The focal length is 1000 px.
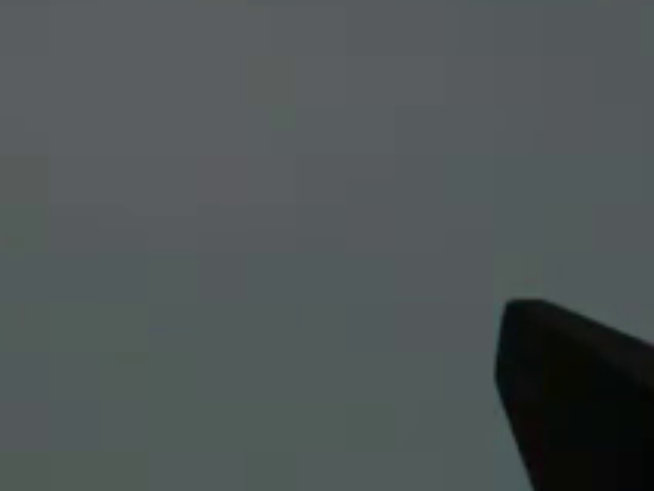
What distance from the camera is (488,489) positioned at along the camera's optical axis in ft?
0.899

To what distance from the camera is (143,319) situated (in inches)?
9.92

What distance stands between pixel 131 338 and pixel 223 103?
0.209 ft

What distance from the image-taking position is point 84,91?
0.796 ft

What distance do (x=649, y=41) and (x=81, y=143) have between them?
0.144m

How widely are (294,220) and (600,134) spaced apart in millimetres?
79

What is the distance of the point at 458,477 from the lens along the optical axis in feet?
0.893

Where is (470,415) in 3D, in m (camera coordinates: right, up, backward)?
(0.034, -0.043, -0.271)

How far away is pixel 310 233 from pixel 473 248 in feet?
0.135

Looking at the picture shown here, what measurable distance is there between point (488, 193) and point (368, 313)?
0.043m

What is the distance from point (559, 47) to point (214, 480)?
0.139 m

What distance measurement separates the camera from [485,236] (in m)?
0.266

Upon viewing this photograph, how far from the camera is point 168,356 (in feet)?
0.834

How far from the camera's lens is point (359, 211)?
25.9 centimetres

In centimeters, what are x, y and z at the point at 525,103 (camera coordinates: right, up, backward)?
(4.8, 3.6, -26.4)

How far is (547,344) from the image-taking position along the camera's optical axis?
104mm

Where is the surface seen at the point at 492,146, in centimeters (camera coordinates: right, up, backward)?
(3.9, 2.5, -26.3)

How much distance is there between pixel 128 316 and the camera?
0.251 metres
